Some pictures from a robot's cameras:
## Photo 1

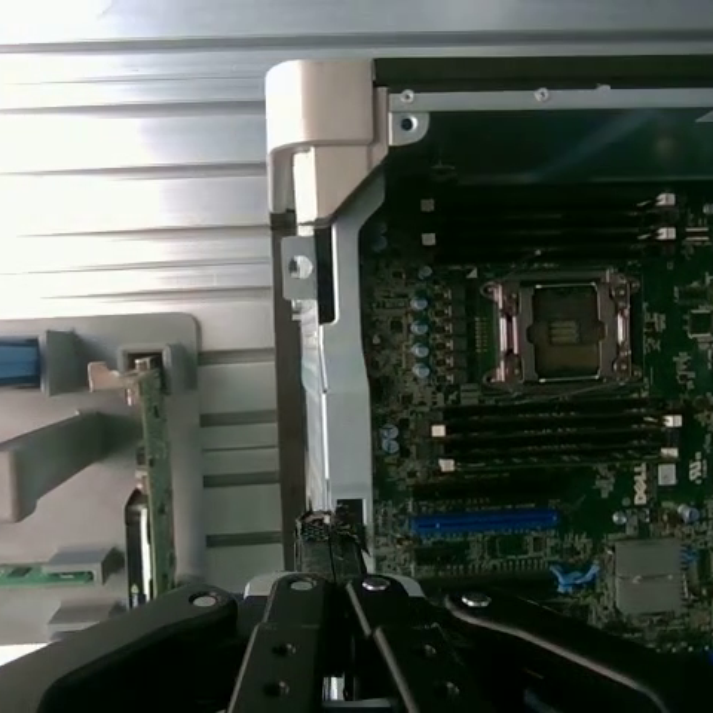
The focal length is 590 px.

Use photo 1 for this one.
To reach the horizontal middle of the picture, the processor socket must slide left.
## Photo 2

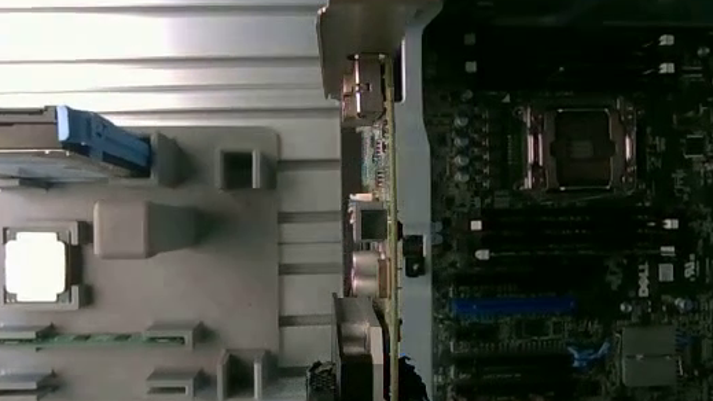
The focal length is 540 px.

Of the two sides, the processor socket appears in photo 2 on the right.
